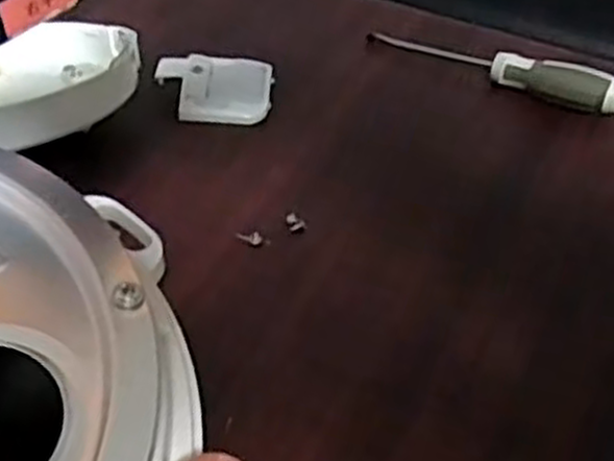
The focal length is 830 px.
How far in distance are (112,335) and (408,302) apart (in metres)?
0.31

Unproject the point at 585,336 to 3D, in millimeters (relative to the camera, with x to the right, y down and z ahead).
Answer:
(147, 57, 463)

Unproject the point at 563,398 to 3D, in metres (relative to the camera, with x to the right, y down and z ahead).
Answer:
(0.125, 0.083, 0.426)

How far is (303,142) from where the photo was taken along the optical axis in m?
0.56

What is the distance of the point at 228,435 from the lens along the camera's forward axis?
15.07 inches

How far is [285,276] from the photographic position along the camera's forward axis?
1.534ft

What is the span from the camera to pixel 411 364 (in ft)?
1.43

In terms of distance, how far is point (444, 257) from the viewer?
19.63 inches

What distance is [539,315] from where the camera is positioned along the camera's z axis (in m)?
0.47

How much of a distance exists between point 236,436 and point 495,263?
199mm

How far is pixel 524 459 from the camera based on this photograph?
395mm

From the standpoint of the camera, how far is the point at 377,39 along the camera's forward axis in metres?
0.65

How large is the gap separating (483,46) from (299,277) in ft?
0.84

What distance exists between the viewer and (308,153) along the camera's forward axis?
55.1 cm

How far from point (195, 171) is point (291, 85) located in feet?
0.39

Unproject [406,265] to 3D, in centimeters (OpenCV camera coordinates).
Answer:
(5.6, 2.0, 49.1)
